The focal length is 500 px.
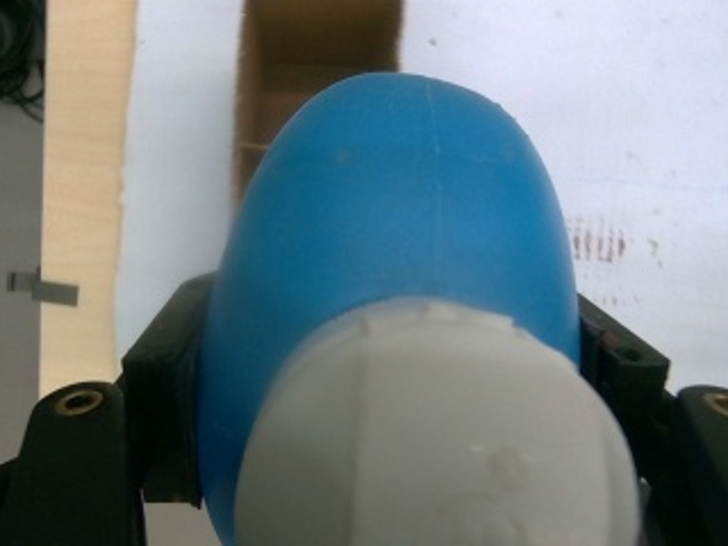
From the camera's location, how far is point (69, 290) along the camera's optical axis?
1.544ft

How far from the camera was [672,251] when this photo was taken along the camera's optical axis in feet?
1.676

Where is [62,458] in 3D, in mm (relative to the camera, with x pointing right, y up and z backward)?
(-36, -22, -56)

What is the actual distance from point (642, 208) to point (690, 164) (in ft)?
0.200

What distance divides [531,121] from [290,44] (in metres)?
0.238

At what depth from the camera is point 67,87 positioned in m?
0.447

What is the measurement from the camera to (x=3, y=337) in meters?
1.105

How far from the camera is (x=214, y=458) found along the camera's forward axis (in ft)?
0.240

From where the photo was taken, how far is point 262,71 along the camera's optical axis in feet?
1.356

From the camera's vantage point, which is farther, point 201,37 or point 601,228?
point 601,228

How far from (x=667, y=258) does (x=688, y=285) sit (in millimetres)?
36

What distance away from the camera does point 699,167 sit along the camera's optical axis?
505 millimetres

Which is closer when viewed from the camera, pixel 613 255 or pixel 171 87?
pixel 171 87

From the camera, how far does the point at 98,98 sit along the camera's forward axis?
45.1 cm

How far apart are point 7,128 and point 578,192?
1.191 metres

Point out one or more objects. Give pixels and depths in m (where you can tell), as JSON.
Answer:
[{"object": "blue bottle", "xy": [396, 240]}, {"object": "box", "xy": [321, 69], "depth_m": 0.447}]

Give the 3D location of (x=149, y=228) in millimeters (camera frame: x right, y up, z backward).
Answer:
(-207, 43, -459)

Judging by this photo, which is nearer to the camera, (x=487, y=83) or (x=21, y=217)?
(x=487, y=83)
